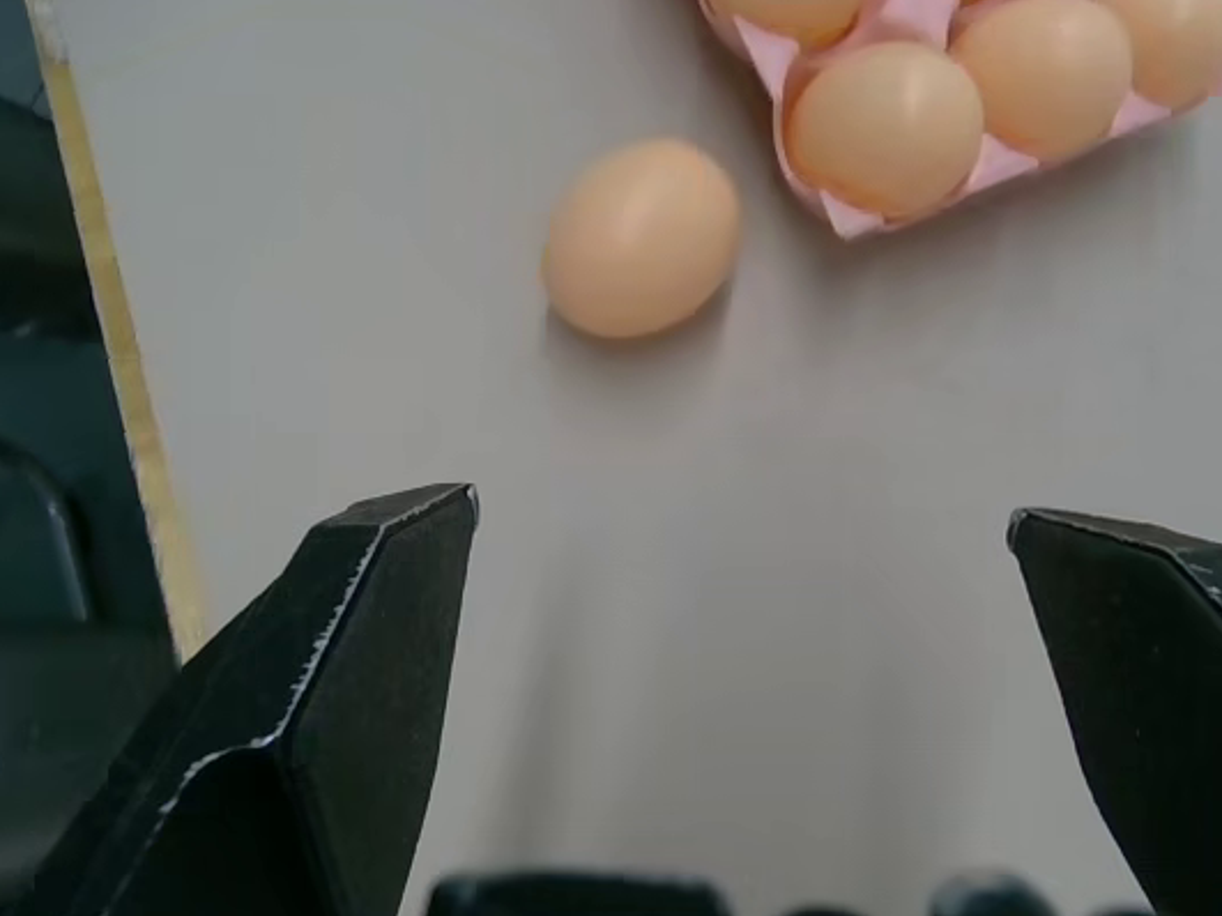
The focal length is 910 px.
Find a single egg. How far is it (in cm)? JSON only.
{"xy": [640, 235], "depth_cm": 19.1}
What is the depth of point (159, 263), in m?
0.20
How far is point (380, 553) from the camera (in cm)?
7.3
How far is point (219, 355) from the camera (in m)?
0.20
